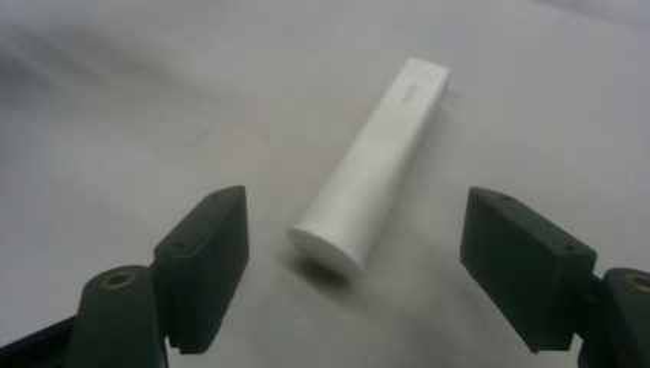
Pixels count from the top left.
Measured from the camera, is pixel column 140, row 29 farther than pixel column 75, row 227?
Yes.

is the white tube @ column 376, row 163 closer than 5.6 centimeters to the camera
No.

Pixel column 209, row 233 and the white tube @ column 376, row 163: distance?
5.9 centimeters.

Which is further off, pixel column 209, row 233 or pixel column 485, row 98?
Pixel column 485, row 98.

